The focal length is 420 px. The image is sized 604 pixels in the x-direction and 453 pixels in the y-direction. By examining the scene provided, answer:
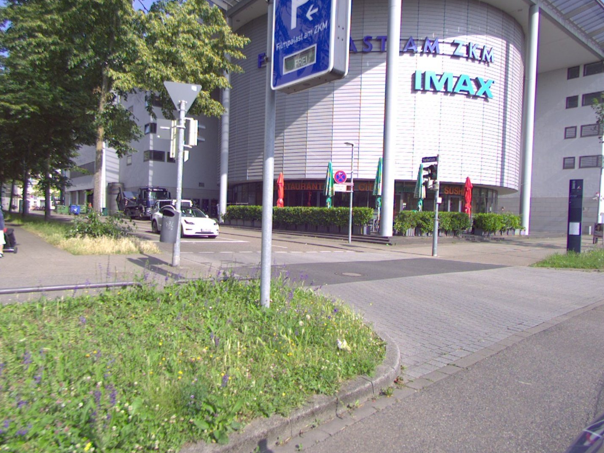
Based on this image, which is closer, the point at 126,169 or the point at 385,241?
the point at 385,241

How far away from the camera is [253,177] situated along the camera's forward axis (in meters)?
33.4

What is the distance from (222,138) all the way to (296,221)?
11.5m

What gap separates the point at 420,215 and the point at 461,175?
414 inches

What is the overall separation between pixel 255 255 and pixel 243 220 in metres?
18.2

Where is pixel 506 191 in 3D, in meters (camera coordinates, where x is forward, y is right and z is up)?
(41.99, 19.13, 3.15)

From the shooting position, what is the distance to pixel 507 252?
17873 millimetres

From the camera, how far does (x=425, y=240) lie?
2184cm

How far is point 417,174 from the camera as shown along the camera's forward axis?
98.3 feet

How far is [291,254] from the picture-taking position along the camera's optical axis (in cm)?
1337

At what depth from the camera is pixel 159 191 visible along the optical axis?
40728mm

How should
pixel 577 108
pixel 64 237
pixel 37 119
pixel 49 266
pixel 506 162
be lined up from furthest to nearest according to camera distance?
pixel 577 108, pixel 506 162, pixel 37 119, pixel 64 237, pixel 49 266

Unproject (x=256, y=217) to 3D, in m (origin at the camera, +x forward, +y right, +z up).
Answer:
(28.81, -3.15, 0.59)

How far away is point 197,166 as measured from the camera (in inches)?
1924

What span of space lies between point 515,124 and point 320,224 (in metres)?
20.1

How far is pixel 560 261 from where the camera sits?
14209 mm

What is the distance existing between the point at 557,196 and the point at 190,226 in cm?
4104

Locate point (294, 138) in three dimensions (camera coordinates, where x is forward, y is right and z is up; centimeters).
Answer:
(3116, -58, 629)

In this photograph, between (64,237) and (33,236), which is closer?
(64,237)

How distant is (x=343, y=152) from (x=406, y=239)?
10.9 metres

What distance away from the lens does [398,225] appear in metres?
21.6

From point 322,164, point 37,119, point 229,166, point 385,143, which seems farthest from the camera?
point 229,166
